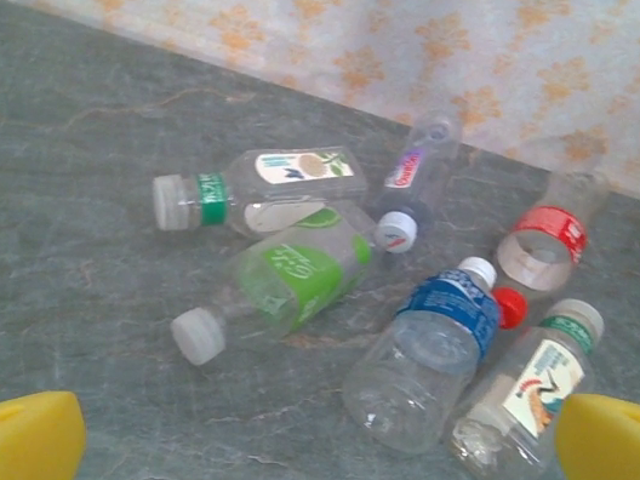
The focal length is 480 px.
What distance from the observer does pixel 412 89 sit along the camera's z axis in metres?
0.544

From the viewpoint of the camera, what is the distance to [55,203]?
35.6 cm

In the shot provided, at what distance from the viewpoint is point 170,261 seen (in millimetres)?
352

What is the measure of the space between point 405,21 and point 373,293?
29.3 centimetres

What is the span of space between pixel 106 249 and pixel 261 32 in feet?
0.997

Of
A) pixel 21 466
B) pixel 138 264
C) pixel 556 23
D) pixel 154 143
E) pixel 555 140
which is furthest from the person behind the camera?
pixel 555 140

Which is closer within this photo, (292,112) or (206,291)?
(206,291)

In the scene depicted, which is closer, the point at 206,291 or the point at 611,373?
the point at 206,291

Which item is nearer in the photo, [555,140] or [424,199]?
[424,199]

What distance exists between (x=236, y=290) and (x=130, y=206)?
0.138 m

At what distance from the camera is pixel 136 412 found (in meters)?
0.280

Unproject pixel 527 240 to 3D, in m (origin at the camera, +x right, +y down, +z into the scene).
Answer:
(0.176, 0.001, 0.405)

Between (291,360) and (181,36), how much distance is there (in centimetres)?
39.3

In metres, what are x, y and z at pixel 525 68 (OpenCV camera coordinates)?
(0.221, -0.184, 0.512)

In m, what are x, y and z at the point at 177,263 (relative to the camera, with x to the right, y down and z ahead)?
(-0.106, 0.018, 0.353)

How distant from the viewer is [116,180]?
386 millimetres

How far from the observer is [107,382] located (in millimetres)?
286

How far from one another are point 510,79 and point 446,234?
0.204 meters

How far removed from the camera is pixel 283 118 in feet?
1.635

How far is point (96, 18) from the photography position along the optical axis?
1.710 feet

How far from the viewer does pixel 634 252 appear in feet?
1.706

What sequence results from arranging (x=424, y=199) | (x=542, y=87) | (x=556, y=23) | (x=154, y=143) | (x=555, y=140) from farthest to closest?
(x=555, y=140) > (x=542, y=87) > (x=556, y=23) > (x=154, y=143) > (x=424, y=199)

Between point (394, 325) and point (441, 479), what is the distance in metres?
0.102
